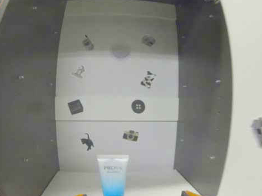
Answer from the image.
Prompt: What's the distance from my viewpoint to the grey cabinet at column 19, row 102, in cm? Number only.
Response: 27.9

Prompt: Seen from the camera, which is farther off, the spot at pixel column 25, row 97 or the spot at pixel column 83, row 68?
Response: spot at pixel column 83, row 68

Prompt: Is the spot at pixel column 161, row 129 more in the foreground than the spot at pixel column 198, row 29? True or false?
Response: False.

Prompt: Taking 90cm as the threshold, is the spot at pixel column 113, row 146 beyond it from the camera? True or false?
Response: False.

